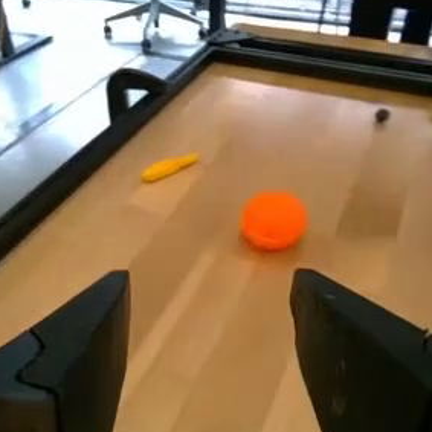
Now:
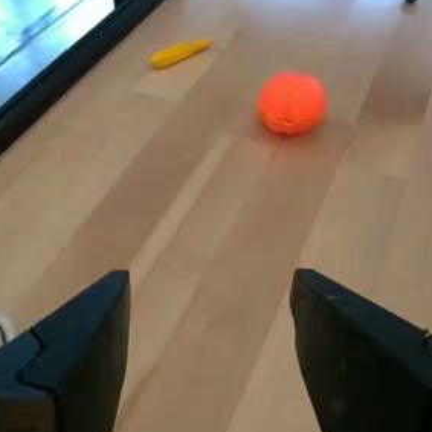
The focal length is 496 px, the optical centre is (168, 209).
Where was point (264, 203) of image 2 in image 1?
[248, 319]
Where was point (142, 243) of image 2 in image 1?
[129, 359]
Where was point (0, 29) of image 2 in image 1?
[0, 123]
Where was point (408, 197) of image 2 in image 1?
hidden
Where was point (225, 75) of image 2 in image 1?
[211, 190]
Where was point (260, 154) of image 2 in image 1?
[243, 269]
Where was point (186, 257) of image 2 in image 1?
[172, 374]
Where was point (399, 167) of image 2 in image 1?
[375, 283]
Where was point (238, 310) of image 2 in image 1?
[222, 431]
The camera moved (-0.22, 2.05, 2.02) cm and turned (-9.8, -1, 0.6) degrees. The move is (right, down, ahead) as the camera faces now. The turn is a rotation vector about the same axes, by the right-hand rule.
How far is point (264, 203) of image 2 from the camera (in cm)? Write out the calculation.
Match in image 1: (248, 319)
Lens distortion: small
With the camera's turn undone = (248, 319) rotated by (9.8, 1, -0.6) degrees = (256, 232)
Parallax in y = 232 - 203 = 29 px
Pixels from centre = 232 - 209 = 23 px
Depth = (focal length × move down - pixels from centre × move ahead) / parallax = (496 × 2.05 - 23 × 2.02) / 29 = (1016.8 - 46.46) / 29 = 970.34 / 29 = 33.5 cm
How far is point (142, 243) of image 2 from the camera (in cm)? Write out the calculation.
Match in image 1: (129, 359)
Lens distortion: small
With the camera's turn undone = (129, 359) rotated by (9.8, 1, -0.6) degrees = (140, 270)
Parallax in y = 270 - 243 = 27 px
Pixels from centre = 270 - 209 = 61 px
Depth = (focal length × move down - pixels from centre × move ahead) / parallax = (496 × 2.05 - 61 × 2.02) / 27 = (1016.8 - 123.22) / 27 = 893.58 / 27 = 33.1 cm
